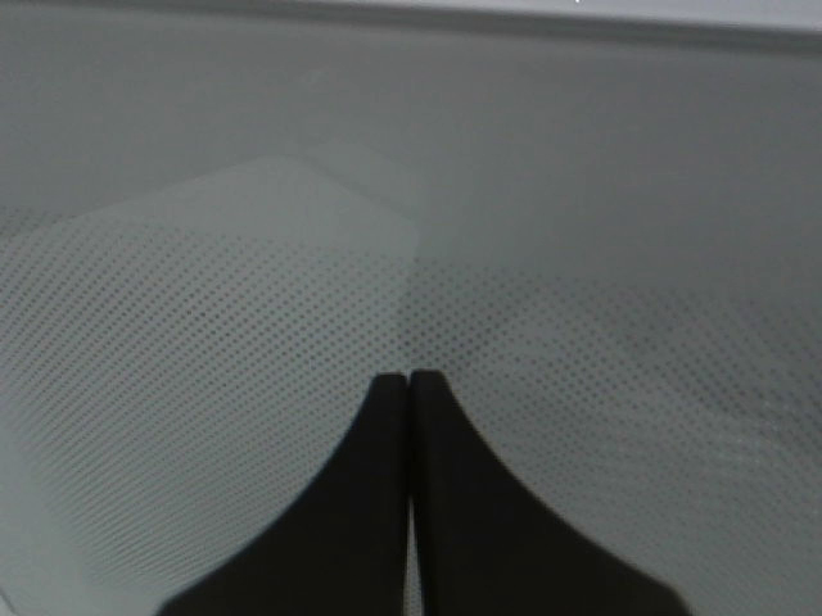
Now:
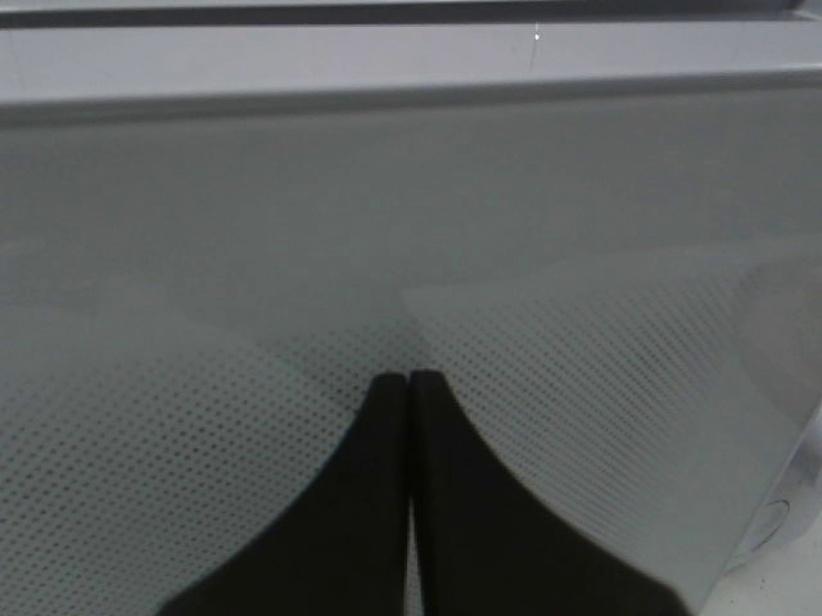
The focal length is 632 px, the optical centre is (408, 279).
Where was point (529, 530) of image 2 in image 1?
on the gripper
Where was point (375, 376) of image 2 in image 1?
moved
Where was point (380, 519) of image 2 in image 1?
on the gripper
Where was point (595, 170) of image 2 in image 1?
out of view
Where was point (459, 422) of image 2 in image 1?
on the gripper
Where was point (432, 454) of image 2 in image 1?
on the gripper
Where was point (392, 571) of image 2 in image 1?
on the gripper
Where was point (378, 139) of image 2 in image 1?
out of view
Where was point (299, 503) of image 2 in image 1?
on the gripper
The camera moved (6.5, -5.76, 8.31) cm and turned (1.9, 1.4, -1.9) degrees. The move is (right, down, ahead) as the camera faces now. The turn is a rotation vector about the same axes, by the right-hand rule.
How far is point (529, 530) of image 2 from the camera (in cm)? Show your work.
Match in image 1: it moves with the camera, so can't triangulate
Depth by eye ≈ 7.0 cm
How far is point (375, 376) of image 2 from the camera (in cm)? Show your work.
Match in image 1: it moved, so can't triangulate
Depth by eye ≈ 11.9 cm
